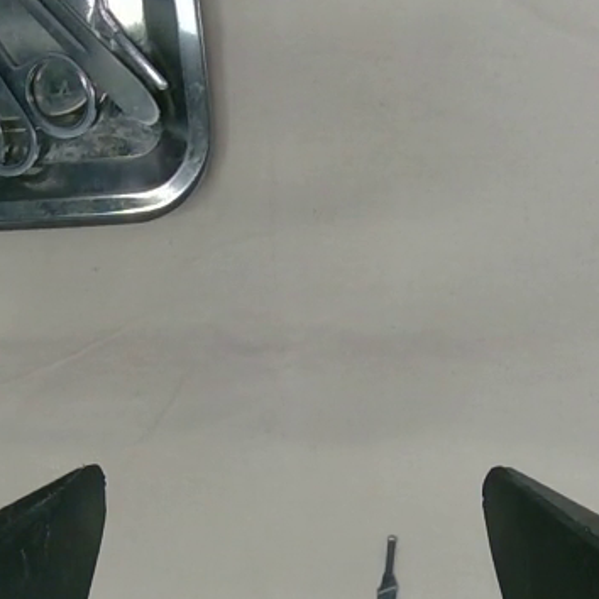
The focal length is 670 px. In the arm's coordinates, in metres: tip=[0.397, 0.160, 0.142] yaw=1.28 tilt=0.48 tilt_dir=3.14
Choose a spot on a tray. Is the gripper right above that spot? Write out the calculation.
Tray: pixel (126, 171)
Spot straight below the gripper: (343, 317)
Error right in the image ≈ -0.083 m
Error up in the image ≈ 0.054 m
Image right, in the arm's axes = (cos(yaw), sin(yaw)) = (cos(1.28), sin(1.28)) = (0.287, 0.958)
Image up, in the arm's axes = (-sin(yaw), cos(yaw)) = (-0.958, 0.287)
Move = error right × image right + error up × image up = -0.083 × (0.287, 0.958) + 0.054 × (-0.958, 0.287) = (-0.076, -0.064) m
Goal = tip + move = (0.397, 0.160) + (-0.076, -0.064) = (0.321, 0.096) m
Length of the move = √((-0.076)² + (-0.064)²) = 0.099 m
Lined up (within 0.02 m)? 0.099 ≥ 0.02, so no
